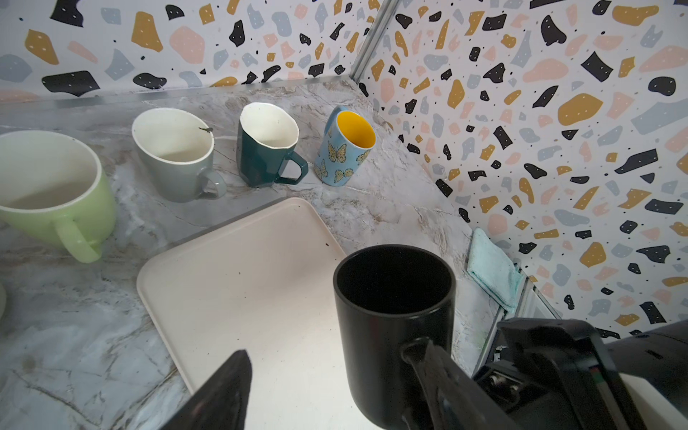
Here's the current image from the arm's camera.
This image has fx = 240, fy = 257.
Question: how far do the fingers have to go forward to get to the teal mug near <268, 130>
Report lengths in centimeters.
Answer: about 34.7 centimeters

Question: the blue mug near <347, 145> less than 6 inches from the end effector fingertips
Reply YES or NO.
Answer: NO

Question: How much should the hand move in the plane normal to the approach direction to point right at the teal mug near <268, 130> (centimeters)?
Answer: left: 11.4 centimeters / up: 3.8 centimeters

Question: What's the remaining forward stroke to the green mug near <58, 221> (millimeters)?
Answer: about 126 millimeters

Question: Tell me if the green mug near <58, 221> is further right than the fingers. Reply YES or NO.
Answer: NO

